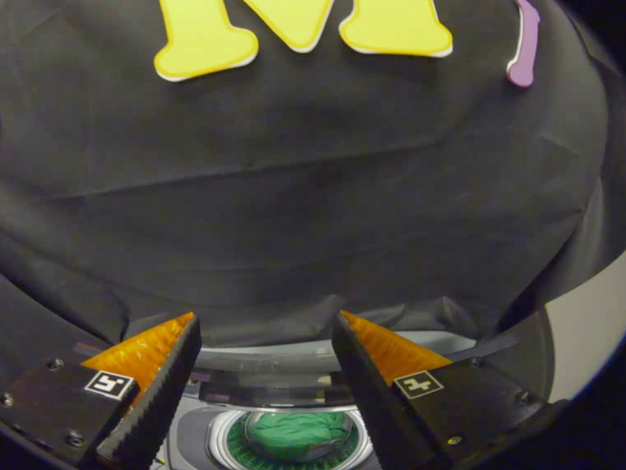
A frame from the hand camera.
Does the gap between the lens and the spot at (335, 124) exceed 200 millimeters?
Yep
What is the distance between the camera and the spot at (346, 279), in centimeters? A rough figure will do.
66 centimeters
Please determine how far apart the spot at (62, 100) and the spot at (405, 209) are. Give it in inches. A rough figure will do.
25 inches
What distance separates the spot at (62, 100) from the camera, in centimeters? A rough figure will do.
19 centimeters
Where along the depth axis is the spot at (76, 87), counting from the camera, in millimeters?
184 millimeters
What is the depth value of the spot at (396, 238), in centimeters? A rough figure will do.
58 centimeters
